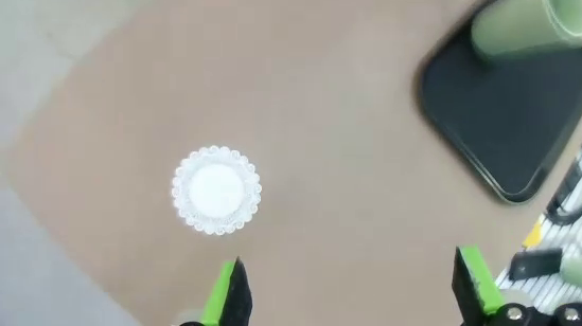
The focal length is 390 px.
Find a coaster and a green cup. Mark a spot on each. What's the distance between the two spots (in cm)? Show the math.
Coaster: pixel (215, 182), depth ≈ 40.2 cm
Green cup: pixel (543, 16), depth ≈ 36.6 cm
Offset in the image plane ≈ 40.0 cm
Depth offset = 40.2 - 36.6 = 3.6 cm
Straight-line distance = √(offset in the image plane² + depth offset²) = √(40.0² + 3.6²) = 40.2 cm
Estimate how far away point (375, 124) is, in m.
0.46
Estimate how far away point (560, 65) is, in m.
0.56
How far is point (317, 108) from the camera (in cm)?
44.0
